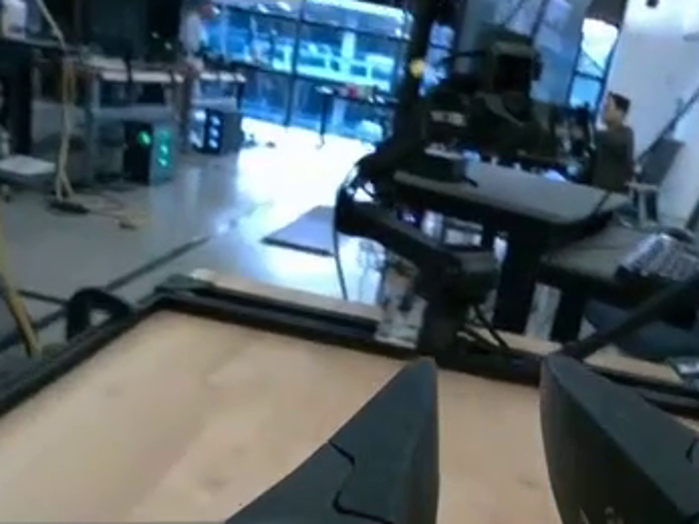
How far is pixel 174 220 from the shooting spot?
14.210 feet

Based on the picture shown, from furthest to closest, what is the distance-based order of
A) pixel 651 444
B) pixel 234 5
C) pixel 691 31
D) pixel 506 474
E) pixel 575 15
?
1. pixel 234 5
2. pixel 691 31
3. pixel 575 15
4. pixel 506 474
5. pixel 651 444

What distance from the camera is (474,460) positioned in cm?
62.4

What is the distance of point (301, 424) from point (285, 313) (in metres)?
0.251

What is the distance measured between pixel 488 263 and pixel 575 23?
1.095m

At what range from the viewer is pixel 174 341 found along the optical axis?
0.788m

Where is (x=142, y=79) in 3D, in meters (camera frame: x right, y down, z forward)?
(-1.479, -1.315, 4.896)

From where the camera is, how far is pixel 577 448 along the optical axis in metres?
0.083

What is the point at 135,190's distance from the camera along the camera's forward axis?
16.009ft

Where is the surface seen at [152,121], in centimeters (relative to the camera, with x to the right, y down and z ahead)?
(-142.7, -102.4, 496.2)

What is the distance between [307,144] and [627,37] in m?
2.646

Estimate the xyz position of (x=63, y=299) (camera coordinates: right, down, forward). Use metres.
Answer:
(-1.236, 0.163, 2.997)

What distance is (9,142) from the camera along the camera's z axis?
438.1 cm

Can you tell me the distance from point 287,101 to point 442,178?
4.464 meters

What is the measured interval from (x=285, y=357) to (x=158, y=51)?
15.984 ft

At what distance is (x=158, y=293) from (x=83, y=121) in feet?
13.546

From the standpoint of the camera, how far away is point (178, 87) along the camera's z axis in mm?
5195

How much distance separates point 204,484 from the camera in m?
0.544

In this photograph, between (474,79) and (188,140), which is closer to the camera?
(474,79)

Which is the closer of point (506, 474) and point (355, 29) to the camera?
point (506, 474)

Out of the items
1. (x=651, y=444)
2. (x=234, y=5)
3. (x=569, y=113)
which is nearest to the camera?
(x=651, y=444)

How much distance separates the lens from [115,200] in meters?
4.500
